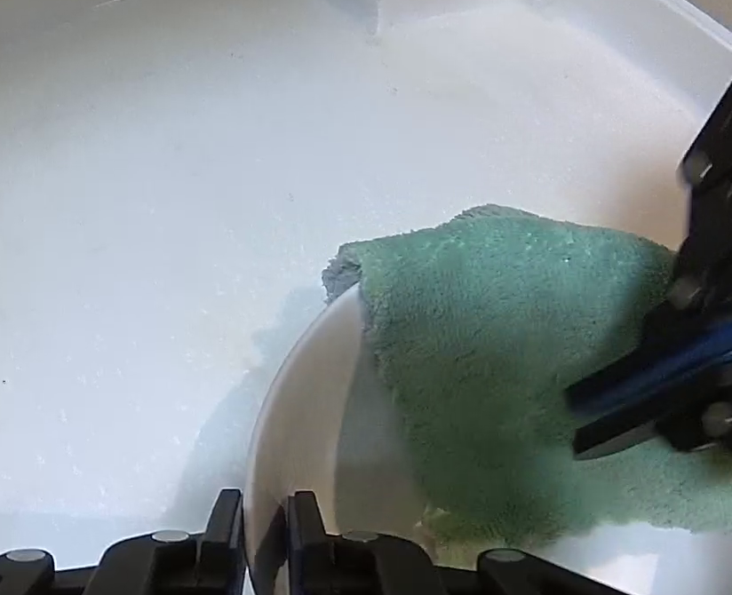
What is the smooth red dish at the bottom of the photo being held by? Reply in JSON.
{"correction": "The dish is white, not red.", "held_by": "a black gripper"}
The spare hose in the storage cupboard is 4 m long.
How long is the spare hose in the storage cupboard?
The spare hose is 4 m long.
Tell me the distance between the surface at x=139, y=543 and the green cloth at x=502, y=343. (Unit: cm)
12.8 centimetres.
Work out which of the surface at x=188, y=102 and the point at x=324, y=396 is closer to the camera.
The point at x=324, y=396.
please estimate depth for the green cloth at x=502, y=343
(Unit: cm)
19.5 centimetres.
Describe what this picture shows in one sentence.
A black gripper holds the rim of a white dish while a second black gripper on the right is at a fuzzy green cloth draped over it, all above a white surface.
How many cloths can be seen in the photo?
There is one cloth.
